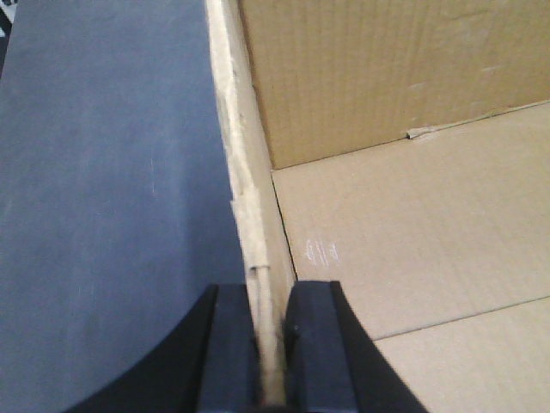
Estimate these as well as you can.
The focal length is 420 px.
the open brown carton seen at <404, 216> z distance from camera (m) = 0.31
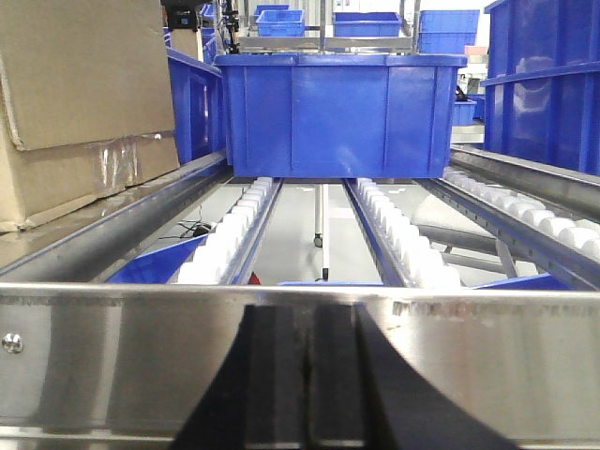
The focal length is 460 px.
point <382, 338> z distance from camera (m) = 0.10
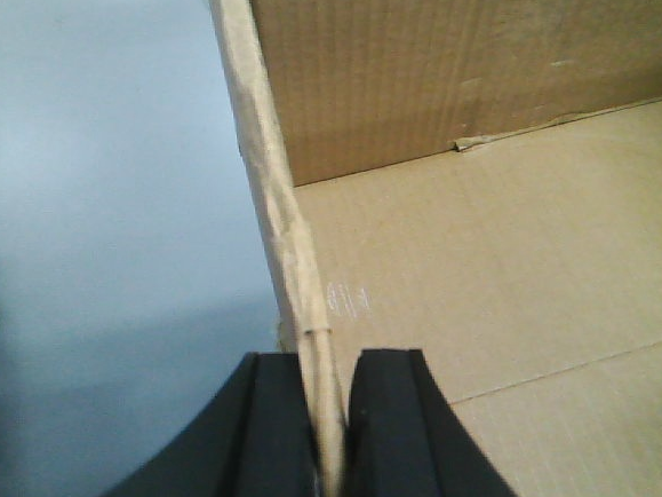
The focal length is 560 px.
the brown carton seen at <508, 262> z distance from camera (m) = 0.31
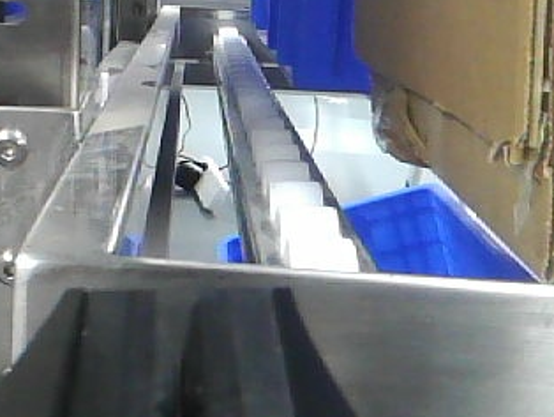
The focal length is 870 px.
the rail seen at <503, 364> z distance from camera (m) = 0.18
